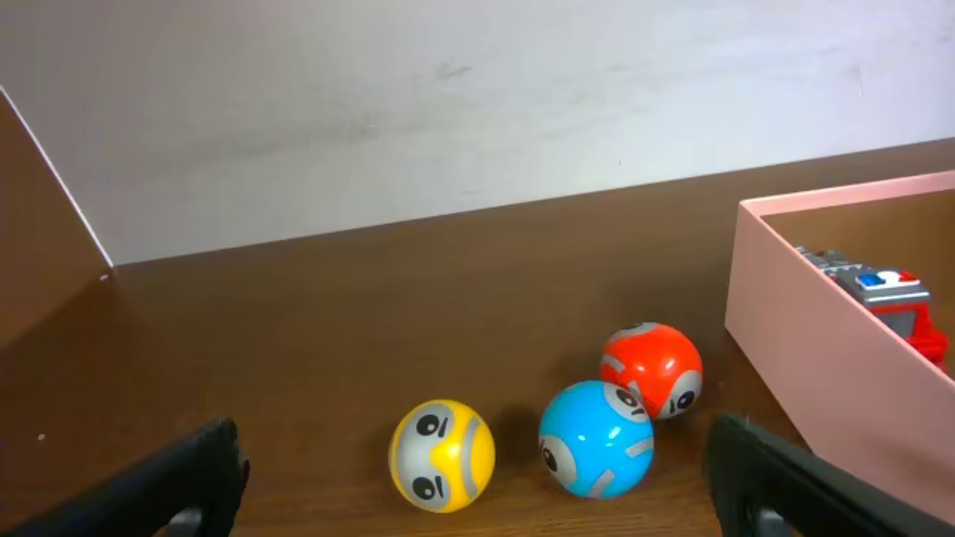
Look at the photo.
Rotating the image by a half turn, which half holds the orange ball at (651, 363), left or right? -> left
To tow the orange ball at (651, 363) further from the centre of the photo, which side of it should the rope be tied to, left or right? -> right
